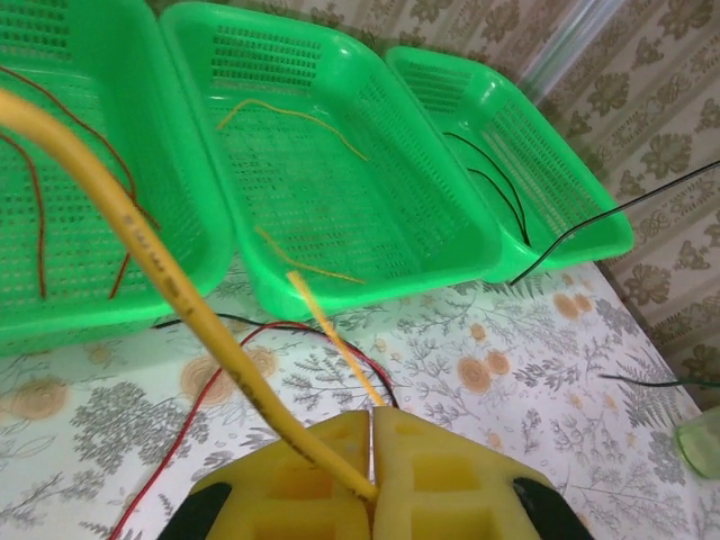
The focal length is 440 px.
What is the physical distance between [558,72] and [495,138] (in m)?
0.186

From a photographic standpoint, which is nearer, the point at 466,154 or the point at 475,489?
the point at 475,489

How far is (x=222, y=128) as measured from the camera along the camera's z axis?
495 mm

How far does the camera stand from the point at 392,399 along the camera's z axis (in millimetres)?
391

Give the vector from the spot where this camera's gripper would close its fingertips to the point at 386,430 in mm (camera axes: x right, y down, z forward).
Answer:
(2, -5, -14)

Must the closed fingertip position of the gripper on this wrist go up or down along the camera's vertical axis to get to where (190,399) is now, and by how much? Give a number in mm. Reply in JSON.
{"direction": "down", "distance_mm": 61}

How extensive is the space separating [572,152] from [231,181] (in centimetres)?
52.2

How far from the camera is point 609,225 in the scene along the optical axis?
0.590 metres

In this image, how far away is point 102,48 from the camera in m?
0.432

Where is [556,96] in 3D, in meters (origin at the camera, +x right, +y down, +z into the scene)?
(0.345, -0.313, 0.779)

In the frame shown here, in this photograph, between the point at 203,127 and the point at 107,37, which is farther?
the point at 107,37

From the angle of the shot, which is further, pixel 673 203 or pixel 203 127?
pixel 673 203

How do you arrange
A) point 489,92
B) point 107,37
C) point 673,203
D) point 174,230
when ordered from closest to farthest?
1. point 174,230
2. point 107,37
3. point 673,203
4. point 489,92

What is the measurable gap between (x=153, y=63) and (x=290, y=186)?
0.174 metres

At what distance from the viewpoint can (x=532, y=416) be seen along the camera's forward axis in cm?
45.2

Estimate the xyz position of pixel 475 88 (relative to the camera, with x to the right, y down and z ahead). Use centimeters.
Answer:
(18.1, -29.6, 70.8)

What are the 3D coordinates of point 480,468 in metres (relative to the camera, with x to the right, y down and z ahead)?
(0.018, 0.030, 0.067)

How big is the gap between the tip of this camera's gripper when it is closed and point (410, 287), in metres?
0.254

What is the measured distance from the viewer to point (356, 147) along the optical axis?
1.877ft

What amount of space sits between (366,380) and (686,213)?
0.552m

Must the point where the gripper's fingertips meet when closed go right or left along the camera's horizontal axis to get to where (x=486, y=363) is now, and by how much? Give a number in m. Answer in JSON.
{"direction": "right", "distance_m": 0.129}

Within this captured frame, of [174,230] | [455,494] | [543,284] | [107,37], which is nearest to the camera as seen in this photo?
[455,494]

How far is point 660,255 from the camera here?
0.657 m

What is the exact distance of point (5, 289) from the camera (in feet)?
1.012

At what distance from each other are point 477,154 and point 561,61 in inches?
9.38

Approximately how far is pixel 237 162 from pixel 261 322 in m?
0.193

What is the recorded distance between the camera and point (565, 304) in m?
0.589
